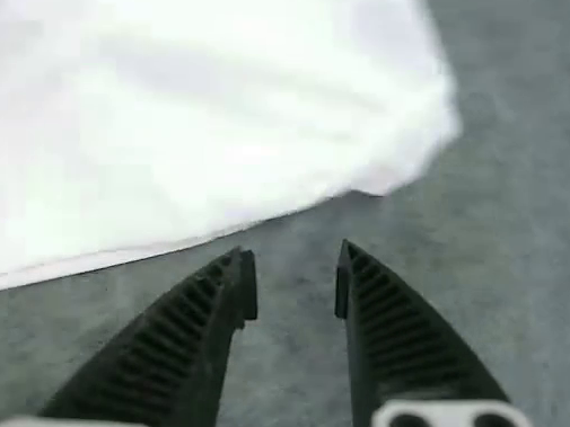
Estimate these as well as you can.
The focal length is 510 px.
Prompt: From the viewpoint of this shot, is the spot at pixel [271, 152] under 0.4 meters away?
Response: Yes

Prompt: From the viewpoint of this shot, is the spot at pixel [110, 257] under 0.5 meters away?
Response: Yes

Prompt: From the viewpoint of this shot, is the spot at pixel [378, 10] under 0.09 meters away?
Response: No

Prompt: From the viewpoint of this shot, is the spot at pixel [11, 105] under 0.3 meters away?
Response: Yes

